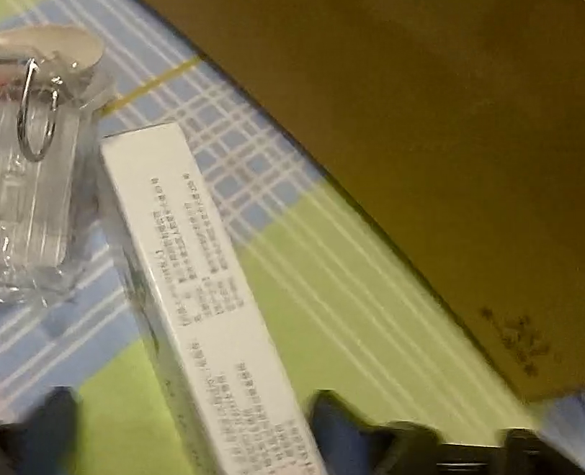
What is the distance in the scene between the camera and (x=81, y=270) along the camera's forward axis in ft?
0.53

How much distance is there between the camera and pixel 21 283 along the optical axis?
0.15m

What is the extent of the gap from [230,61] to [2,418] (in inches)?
5.94

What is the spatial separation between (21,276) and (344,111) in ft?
0.38

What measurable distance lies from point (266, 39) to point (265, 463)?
136 millimetres

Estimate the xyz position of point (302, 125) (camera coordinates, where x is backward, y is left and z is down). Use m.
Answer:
(-0.195, -0.004, -0.041)

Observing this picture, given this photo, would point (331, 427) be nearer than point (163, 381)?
Yes

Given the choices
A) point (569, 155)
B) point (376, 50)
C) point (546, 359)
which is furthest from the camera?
point (546, 359)

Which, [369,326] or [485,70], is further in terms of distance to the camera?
[369,326]

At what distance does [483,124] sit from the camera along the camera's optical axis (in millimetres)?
142

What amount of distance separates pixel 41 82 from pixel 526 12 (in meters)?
0.14

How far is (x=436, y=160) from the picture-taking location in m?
0.16

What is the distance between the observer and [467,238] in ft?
0.57

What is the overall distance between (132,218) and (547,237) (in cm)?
11.8

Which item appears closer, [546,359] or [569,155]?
[569,155]

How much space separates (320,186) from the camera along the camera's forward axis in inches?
8.19

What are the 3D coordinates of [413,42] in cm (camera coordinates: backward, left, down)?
(-14.0, -3.5, -5.4)

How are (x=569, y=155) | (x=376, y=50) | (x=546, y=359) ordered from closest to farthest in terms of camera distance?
(x=569, y=155) < (x=376, y=50) < (x=546, y=359)

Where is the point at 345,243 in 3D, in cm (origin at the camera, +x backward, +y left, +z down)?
(-20.2, -2.0, 0.2)

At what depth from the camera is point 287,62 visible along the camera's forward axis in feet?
0.59

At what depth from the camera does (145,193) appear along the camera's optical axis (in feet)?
0.46

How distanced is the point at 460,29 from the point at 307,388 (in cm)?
12.0

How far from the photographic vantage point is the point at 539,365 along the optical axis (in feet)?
0.59
